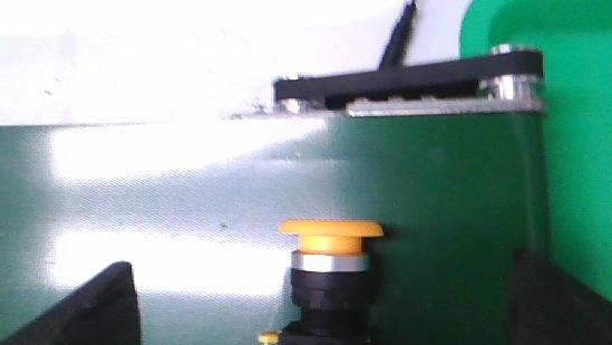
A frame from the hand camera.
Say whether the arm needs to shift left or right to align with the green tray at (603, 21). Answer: Pretty sure it's right.
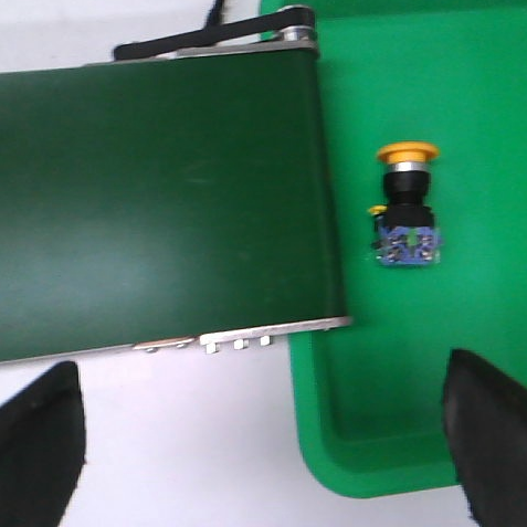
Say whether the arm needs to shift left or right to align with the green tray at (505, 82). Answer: Pretty sure it's right.
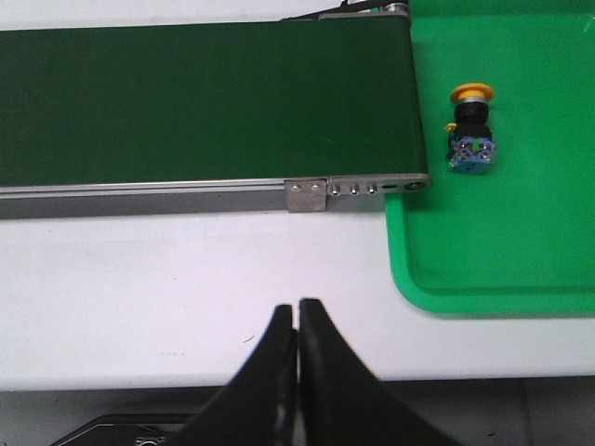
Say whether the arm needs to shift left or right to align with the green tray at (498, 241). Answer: Pretty sure it's right.
